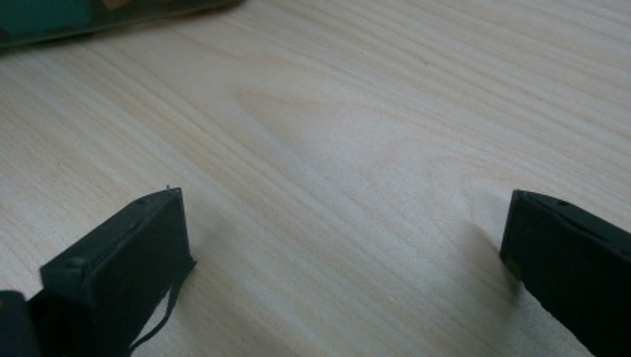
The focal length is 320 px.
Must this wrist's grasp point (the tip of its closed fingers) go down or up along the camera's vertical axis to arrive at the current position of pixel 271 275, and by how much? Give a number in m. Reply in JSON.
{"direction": "down", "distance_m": 0.022}

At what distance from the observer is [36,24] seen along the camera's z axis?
126 mm

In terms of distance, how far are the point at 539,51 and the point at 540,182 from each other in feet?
0.214

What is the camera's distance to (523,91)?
12.6 centimetres

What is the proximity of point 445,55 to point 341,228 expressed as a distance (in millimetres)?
88

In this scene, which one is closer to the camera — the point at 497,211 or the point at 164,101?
the point at 497,211

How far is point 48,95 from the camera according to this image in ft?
0.413

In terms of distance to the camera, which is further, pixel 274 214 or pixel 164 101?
pixel 164 101

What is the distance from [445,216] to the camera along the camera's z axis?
10.3cm

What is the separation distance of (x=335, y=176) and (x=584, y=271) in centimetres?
6.8

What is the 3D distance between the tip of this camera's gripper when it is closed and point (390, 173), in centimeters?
1.9

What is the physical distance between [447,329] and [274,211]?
0.197 ft

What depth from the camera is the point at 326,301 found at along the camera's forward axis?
92mm

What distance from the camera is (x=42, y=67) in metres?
0.133

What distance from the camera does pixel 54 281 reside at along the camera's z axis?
0.051 m

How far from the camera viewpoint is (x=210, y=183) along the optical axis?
0.108 m

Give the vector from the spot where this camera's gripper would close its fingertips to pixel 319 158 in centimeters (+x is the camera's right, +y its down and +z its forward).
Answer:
(-0.7, -1.3, 0.0)

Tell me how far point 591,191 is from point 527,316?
50 millimetres

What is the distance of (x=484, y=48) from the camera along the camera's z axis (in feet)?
0.450

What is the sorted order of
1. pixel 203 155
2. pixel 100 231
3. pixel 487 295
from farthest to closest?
1. pixel 203 155
2. pixel 487 295
3. pixel 100 231

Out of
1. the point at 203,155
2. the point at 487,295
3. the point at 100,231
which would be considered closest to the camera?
the point at 100,231

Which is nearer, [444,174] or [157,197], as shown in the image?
[157,197]

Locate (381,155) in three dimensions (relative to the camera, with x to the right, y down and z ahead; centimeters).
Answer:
(2.3, -0.8, 11.3)

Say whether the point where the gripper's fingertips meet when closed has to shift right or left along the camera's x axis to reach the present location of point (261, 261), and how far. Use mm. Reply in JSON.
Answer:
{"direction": "left", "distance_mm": 25}

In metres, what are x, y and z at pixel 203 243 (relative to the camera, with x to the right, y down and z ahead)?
(-0.034, 0.020, 0.099)

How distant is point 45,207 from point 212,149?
0.183 ft

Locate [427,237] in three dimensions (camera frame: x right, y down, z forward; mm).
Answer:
(35, 18, 100)
